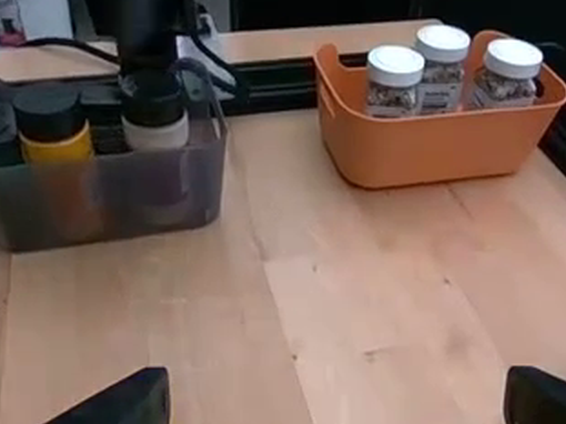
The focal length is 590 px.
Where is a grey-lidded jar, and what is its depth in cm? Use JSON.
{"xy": [394, 60], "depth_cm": 46.5}
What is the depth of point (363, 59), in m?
0.65
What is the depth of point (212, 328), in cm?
41.2
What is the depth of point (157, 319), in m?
0.41
